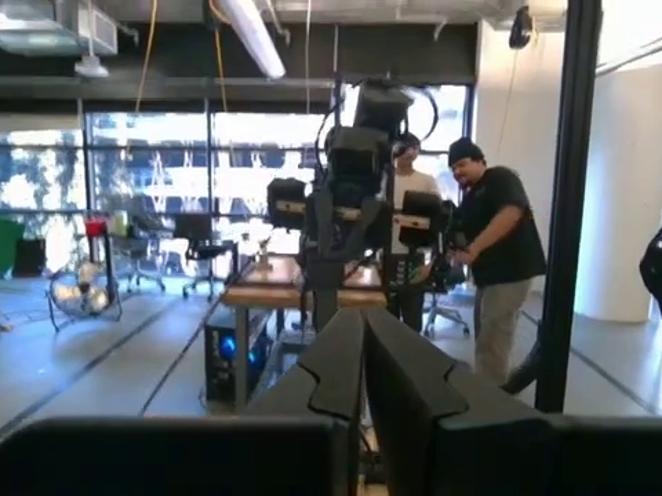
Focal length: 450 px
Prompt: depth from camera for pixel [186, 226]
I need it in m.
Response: 4.404 meters

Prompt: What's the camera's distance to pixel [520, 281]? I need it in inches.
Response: 89.4 inches

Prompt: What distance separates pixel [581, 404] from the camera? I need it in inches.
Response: 109.3 inches

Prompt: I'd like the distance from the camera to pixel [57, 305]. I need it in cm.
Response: 409.5 centimeters

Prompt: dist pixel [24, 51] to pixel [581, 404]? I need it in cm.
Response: 589.8 centimeters

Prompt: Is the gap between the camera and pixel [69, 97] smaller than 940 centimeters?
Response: yes

